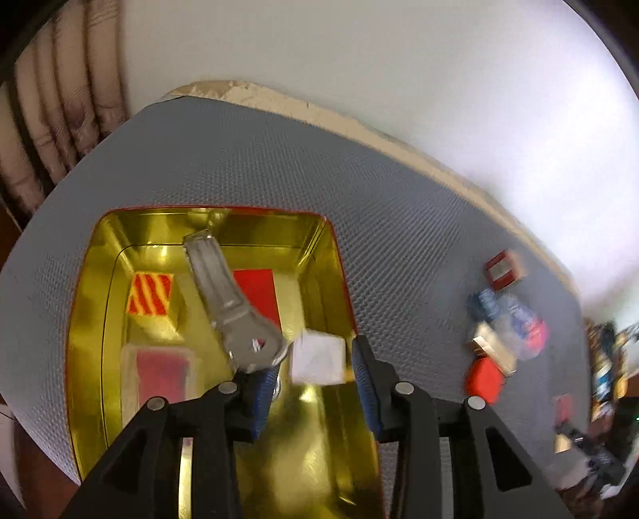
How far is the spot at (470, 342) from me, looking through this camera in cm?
21.4 centimeters
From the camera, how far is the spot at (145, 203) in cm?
18.9 centimeters
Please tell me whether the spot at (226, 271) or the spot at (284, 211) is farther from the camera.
the spot at (284, 211)
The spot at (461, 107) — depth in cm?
29.3 centimeters
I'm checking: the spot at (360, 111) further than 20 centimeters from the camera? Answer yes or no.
yes
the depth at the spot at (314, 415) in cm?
15.1 centimeters
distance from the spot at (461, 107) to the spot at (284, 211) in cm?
39.1 centimeters
